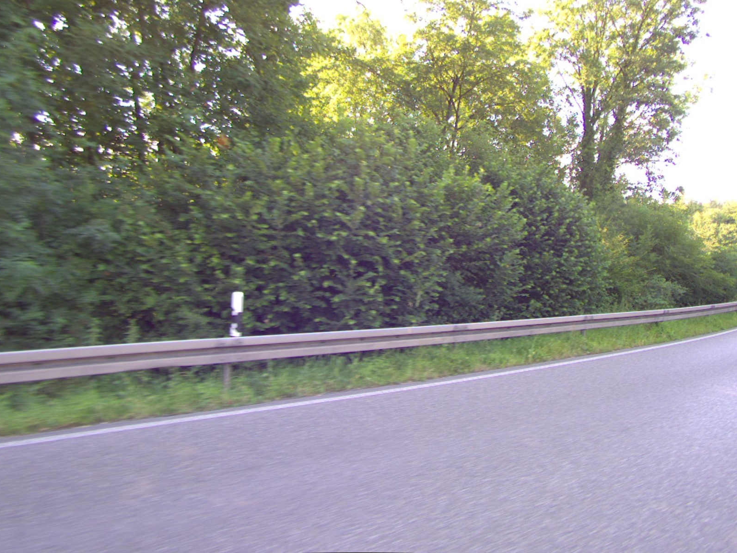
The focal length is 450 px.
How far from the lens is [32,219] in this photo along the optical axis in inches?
293

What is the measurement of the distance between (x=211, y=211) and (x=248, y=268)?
166cm

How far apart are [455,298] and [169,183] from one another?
6.33 m

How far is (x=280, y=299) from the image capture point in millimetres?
7545

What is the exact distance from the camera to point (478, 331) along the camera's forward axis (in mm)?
8153

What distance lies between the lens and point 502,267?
10420 mm

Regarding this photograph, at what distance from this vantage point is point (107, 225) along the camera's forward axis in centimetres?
716

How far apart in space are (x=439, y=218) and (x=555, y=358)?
3797 millimetres

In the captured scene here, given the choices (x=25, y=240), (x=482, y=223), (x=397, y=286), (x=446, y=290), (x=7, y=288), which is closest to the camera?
(x=7, y=288)

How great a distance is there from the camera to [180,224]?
8.14 meters

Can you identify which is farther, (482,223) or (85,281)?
(482,223)

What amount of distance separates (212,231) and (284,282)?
1.69 meters

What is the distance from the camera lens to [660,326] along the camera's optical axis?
12.2m

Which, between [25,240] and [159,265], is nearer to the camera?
[25,240]

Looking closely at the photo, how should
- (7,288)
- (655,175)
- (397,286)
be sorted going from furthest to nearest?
(655,175) → (397,286) → (7,288)

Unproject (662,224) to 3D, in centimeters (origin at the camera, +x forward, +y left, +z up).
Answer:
(1914, -1227, 208)

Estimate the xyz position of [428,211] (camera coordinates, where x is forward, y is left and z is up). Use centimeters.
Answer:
(1049, -138, 144)

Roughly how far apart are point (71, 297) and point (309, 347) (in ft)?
11.7

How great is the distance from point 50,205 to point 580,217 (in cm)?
1189

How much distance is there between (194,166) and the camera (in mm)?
7828

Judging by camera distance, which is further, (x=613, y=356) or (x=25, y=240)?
(x=613, y=356)

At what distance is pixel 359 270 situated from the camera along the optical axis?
8181 mm

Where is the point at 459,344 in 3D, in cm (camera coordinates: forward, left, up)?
(880, -175, -127)
